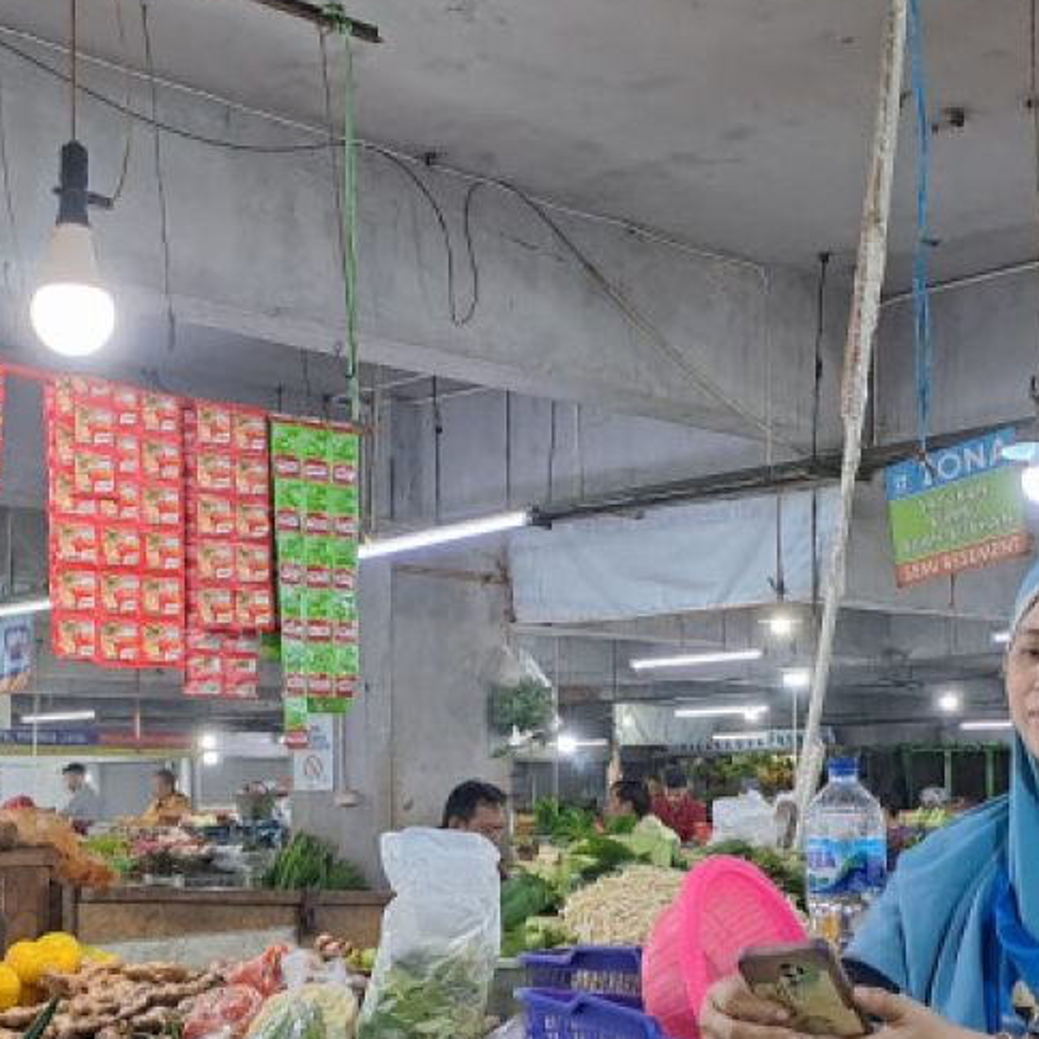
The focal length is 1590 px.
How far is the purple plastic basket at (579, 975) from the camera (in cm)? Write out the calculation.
Edge pixels: (520, 967), (641, 970)
Real size ≈ 30.8 cm
Apparent size = √((641 − 520)² + (970 − 967)²) = 121 px
Distance = focal length × real size / apparent size = 1590 × 30.8 / 121 = 404.7 cm
